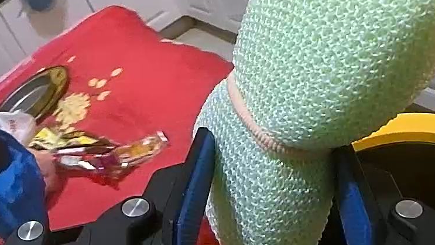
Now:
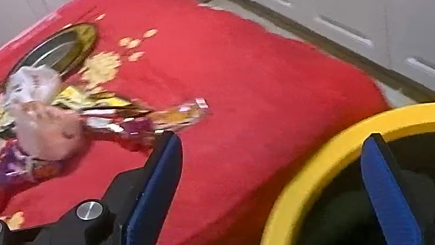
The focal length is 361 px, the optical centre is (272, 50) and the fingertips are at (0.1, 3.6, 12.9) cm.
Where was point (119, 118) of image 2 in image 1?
[88, 155]
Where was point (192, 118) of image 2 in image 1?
[154, 150]
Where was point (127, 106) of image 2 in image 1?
[96, 143]
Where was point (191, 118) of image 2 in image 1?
[153, 150]
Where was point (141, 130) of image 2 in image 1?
[108, 165]
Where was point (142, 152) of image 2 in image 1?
[110, 184]
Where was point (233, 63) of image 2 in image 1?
[194, 94]
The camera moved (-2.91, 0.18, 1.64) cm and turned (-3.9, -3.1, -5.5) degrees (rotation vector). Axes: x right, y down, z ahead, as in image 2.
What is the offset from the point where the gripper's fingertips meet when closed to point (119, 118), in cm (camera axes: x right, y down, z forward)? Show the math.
Match in image 1: (88, 155)
Lens distortion: too large to triangulate
Depth ≈ 32.5 cm
Right of the camera ≈ -15.0 cm
Down from the camera ≈ 6.6 cm
Offset = (right, down, depth) − fingertips = (-15.0, 6.6, 32.5) − (0.1, 3.6, 12.9) = (-15.1, 3.0, 19.6) cm
Between the fingers? no
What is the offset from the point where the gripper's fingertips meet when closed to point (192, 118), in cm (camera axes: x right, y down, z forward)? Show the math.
Match in image 1: (154, 150)
Lens distortion: too large to triangulate
Depth ≈ 31.9 cm
Right of the camera ≈ -7.2 cm
Down from the camera ≈ 6.2 cm
Offset = (right, down, depth) − fingertips = (-7.2, 6.2, 31.9) − (0.1, 3.6, 12.9) = (-7.3, 2.6, 19.0) cm
Between the fingers? no
